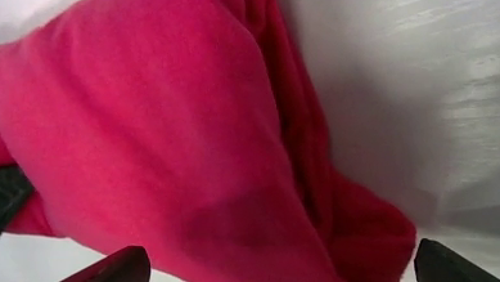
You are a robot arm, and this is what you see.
[request] What's the approach distance from the fingertips to the pink-red cloth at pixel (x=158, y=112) in centimeters?
[reply] 2.2
[request] Looking at the gripper, is the pink-red cloth off to its left or its right?
[reply] left
